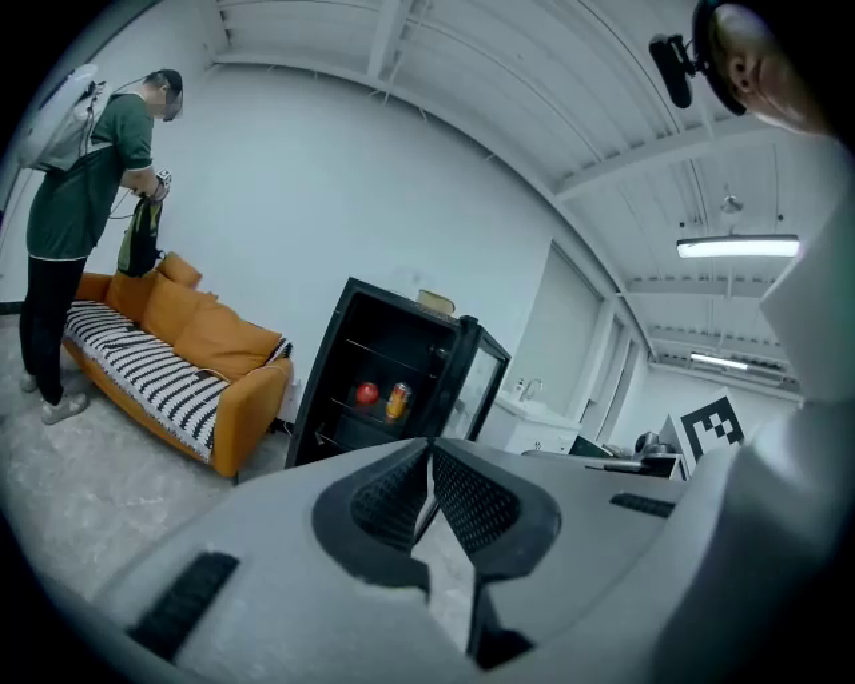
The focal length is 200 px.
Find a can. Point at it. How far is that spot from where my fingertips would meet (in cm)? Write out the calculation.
Where the fingertips would meet: pixel (441, 433), depth ≈ 11.0 cm
Can: pixel (396, 405), depth ≈ 65.8 cm
Forward = object depth - fingertip depth = 65.8 - 11.0 = 54.8 cm
Right of the fingertips ≈ -11.4 cm
Down from the fingertips ≈ 16.3 cm
Distance = √(forward² + right² + down²) = √(54.8² + (-11.4)² + 16.3²) = 58.3 cm
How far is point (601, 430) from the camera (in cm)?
304.5
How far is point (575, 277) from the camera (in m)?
2.19
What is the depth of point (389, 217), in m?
1.19
